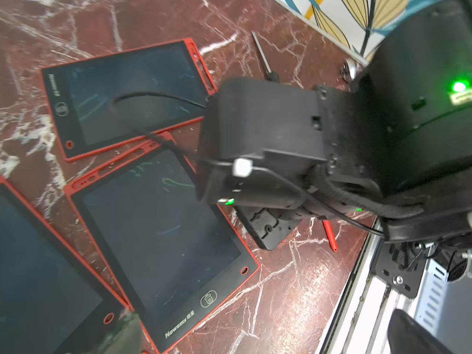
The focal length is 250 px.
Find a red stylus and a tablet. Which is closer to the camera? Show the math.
Red stylus: at (328, 231), depth ~ 36.3 cm
Tablet: at (179, 258), depth ~ 31.1 cm
Depths: 31.1 < 36.3
Answer: tablet
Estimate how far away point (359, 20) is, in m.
0.520
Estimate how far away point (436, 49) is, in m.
0.105
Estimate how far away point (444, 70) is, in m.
0.102
